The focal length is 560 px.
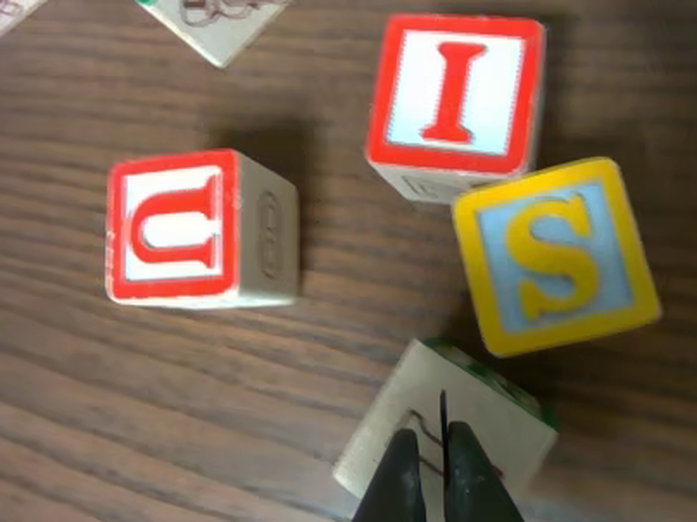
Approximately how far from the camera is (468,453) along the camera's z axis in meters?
0.079

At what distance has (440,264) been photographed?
0.130 m

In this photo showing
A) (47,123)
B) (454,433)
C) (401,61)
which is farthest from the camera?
(47,123)

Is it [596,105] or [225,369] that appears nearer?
[596,105]

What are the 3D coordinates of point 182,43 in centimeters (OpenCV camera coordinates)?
(-4.5, -6.0, 16.2)

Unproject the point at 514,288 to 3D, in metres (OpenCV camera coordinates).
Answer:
(0.029, 0.005, 0.095)

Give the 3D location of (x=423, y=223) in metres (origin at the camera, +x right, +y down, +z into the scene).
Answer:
(0.018, -0.009, 0.133)

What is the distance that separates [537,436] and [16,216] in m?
0.156

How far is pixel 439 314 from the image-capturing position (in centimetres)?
12.9

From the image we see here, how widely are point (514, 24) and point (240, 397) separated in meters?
0.105

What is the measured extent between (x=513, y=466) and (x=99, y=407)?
11.2 centimetres

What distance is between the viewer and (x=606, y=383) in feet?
0.377

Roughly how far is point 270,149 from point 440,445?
88 mm

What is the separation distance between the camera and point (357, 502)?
13.0cm

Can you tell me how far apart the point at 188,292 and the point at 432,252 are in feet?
0.178

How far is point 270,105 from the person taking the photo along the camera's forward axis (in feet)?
0.494

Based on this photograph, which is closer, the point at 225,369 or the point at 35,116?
the point at 225,369

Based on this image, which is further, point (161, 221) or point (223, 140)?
point (223, 140)

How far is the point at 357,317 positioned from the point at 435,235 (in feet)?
0.089

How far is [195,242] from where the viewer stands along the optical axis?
0.385 ft

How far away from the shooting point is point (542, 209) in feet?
0.312

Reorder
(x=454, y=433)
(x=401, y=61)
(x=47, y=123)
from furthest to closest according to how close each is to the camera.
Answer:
1. (x=47, y=123)
2. (x=401, y=61)
3. (x=454, y=433)

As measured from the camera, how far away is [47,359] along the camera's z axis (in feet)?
0.535
